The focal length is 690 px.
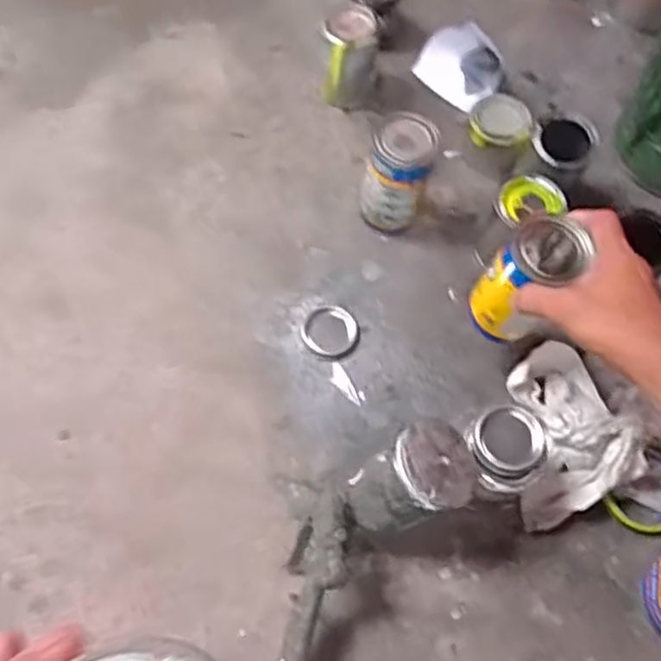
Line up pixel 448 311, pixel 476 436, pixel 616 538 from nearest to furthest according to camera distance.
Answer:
pixel 476 436 < pixel 616 538 < pixel 448 311

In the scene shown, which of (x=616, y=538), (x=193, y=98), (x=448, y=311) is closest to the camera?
(x=616, y=538)

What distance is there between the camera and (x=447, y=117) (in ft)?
2.993

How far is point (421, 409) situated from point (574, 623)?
25.0cm

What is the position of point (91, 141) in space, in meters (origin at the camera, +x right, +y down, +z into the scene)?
(-0.304, -0.241, 0.881)

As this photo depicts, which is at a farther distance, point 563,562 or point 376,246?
point 376,246

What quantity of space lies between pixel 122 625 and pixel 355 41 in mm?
685

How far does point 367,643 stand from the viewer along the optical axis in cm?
64.4

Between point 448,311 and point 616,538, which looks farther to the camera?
point 448,311

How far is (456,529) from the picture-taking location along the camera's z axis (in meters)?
0.690

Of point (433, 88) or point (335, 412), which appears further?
point (433, 88)

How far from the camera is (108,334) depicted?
77.7 cm

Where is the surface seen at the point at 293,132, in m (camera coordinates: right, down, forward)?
(-0.048, -0.257, 0.897)

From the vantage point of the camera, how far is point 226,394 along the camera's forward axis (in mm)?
747

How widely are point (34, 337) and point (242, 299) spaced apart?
23.4cm

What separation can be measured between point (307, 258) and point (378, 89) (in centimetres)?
29.3

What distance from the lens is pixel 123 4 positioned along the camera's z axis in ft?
3.376

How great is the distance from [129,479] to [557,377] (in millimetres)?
461

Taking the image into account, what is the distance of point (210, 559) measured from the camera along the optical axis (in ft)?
2.199

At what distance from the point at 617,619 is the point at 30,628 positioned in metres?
0.551

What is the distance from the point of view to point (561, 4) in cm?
101.1

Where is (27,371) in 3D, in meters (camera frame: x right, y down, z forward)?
(-0.331, 0.045, 0.755)

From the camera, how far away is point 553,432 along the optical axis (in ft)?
2.286
